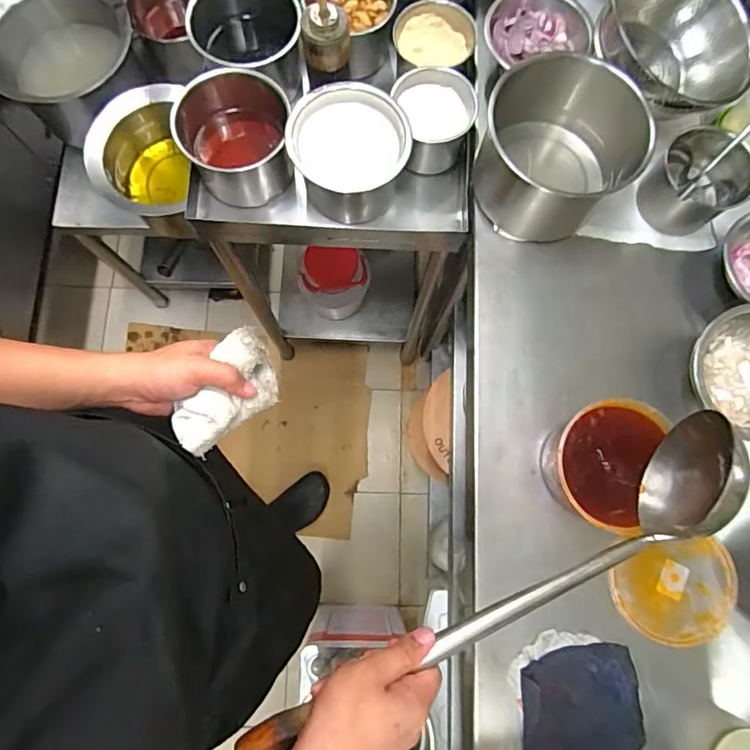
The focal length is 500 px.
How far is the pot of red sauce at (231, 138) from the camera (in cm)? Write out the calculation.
Opposite edges: (231, 68), (231, 206)
True size: about 19.7 cm
Apparent size = 206 - 68 = 138 px
Depth = focal length * true size / apparent size = 500 * 19.7 / 138 = 71.4 cm
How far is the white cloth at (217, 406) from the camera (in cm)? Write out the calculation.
Opposite edges: (171, 427), (270, 356)
True size: about 12.1 cm
Apparent size = sqrt((270 - 171)^2 + (427 - 356)^2) = 122 px
Depth = focal length * true size / apparent size = 500 * 12.1 / 122 = 49.6 cm
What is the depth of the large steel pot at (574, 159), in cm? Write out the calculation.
Opposite edges: (558, 52), (558, 241)
True size: about 23.6 cm
Apparent size = 241 - 52 = 189 px
Depth = focal length * true size / apparent size = 500 * 23.6 / 189 = 62.4 cm
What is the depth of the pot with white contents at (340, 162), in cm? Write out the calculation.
Opposite edges: (348, 81), (348, 225)
True size: about 20.0 cm
Apparent size = 225 - 81 = 144 px
Depth = focal length * true size / apparent size = 500 * 20.0 / 144 = 69.4 cm
